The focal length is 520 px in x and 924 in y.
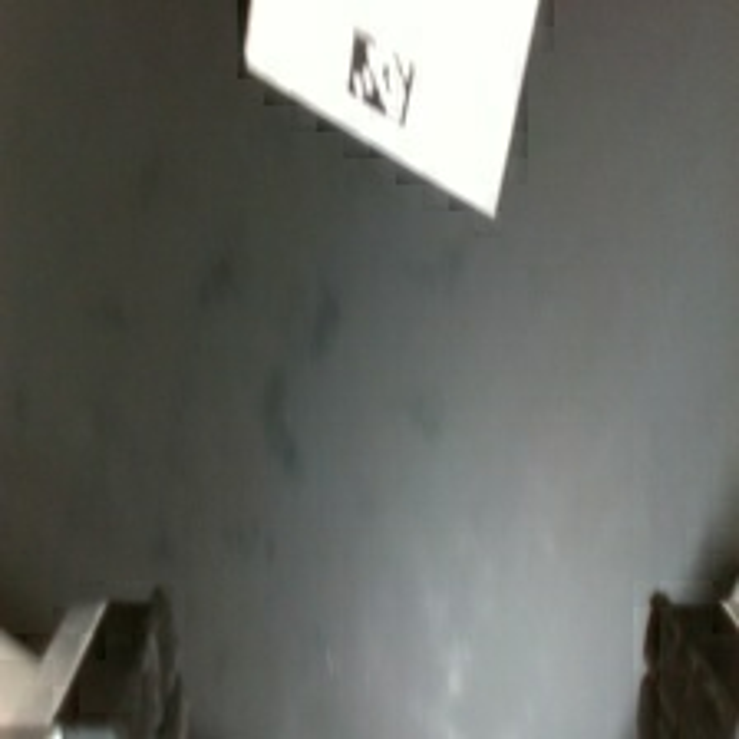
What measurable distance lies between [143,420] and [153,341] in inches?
0.73

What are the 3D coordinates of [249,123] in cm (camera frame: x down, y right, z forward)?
(-4.7, -4.4, 18.1)

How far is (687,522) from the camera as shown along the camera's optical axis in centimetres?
20.0

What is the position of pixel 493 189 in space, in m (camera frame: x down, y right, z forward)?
(-0.034, 0.041, 0.180)

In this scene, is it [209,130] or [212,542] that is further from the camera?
[212,542]

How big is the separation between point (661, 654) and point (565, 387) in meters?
0.119

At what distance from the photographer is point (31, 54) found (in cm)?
17.9

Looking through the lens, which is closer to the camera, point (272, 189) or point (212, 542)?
point (272, 189)

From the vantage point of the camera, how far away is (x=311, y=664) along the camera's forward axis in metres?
0.214

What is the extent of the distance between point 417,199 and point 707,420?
11.7 cm

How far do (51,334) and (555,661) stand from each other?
208 mm

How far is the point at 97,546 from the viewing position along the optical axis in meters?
0.208

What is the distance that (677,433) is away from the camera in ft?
0.638

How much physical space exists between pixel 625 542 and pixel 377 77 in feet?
0.446

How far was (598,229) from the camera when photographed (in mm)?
184

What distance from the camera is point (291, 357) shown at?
0.637 ft

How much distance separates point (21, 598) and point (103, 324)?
79 millimetres

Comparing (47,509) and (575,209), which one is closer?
(575,209)

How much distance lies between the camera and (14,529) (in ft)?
0.684

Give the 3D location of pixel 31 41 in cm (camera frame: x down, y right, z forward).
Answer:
(-6.2, -11.8, 17.8)

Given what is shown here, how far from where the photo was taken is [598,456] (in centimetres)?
19.7
